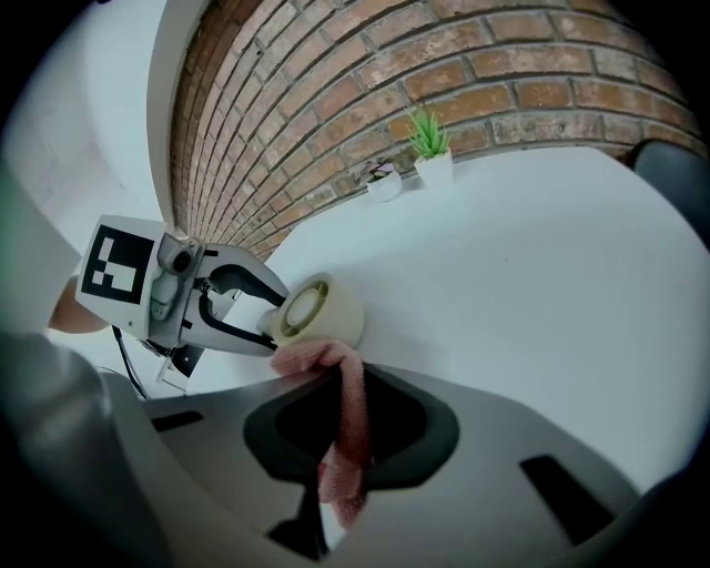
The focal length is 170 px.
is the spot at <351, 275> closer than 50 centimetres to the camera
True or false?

True

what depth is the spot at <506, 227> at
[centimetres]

Depth: 11.8 centimetres.

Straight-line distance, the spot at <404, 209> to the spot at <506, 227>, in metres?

roughly 0.145 metres

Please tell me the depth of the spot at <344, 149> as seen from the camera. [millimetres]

Its depth is about 314 millimetres.

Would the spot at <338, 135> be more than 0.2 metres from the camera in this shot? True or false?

True

